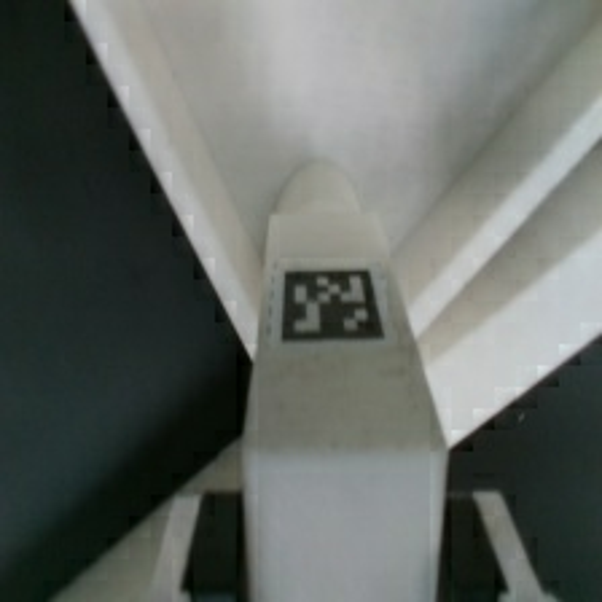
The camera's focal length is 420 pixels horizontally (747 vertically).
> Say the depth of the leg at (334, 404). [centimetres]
6.5
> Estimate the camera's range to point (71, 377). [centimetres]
16.2
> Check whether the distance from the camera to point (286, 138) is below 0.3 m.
Yes
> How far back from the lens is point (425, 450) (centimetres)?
6.0
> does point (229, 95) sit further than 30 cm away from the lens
No
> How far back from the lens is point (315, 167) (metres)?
0.140
